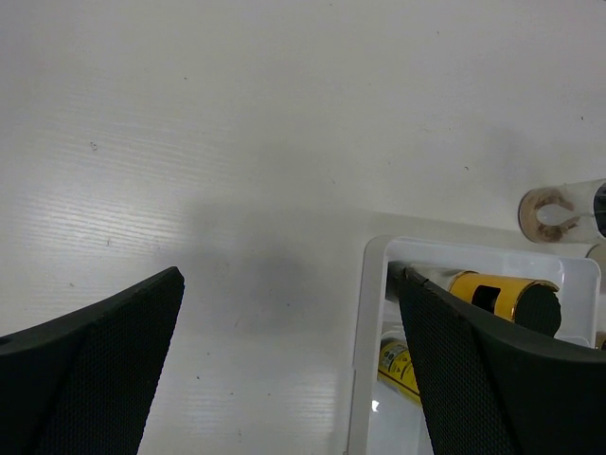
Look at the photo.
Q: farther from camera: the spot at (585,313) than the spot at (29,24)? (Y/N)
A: Y
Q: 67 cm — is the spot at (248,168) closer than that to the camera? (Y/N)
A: Y
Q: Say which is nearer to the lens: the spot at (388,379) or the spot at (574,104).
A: I'd say the spot at (388,379).
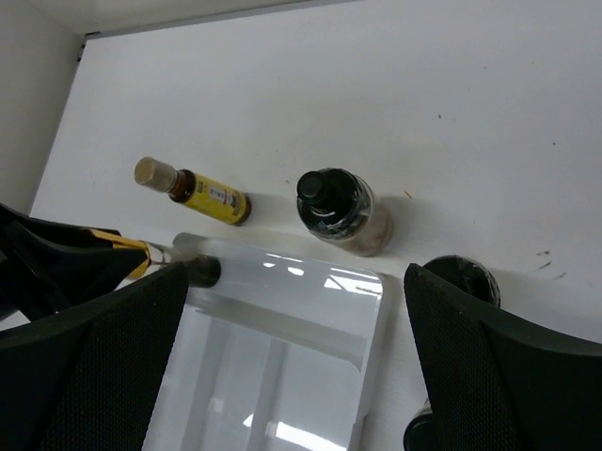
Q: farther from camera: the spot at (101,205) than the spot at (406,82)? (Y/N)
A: Y
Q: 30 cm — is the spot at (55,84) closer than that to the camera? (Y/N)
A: N
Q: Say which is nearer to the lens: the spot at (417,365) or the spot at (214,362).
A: I'd say the spot at (417,365).
